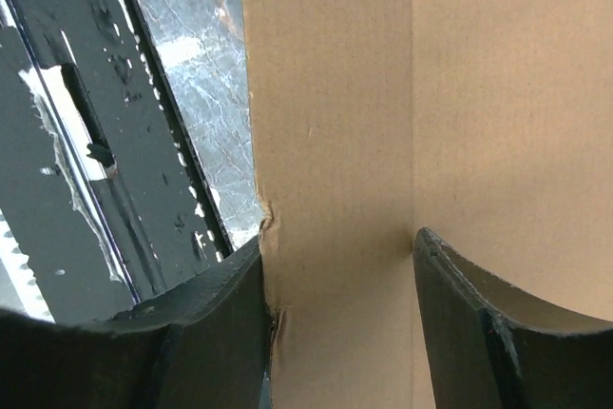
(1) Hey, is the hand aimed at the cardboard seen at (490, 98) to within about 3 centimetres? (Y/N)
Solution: N
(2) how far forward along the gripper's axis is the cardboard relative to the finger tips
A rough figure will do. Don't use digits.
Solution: Four centimetres
